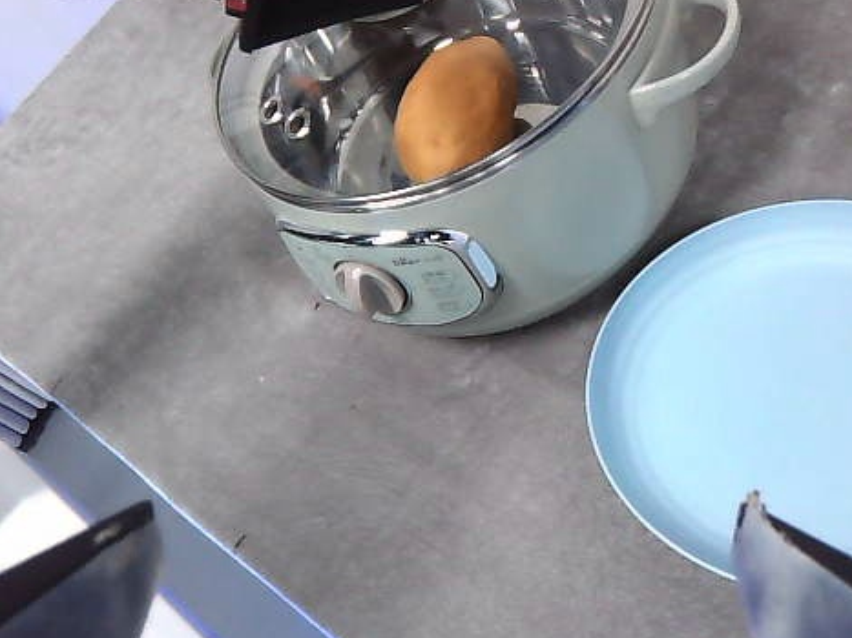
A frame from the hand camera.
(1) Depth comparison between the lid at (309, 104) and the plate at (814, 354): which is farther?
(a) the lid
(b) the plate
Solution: (a) the lid
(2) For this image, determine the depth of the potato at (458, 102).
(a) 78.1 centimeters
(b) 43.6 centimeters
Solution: (b) 43.6 centimeters
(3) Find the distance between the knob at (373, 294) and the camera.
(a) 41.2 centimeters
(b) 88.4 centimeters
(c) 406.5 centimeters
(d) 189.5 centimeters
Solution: (a) 41.2 centimeters
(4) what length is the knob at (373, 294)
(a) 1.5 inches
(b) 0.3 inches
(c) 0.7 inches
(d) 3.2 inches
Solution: (a) 1.5 inches
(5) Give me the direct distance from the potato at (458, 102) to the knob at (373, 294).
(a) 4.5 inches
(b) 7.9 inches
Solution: (a) 4.5 inches
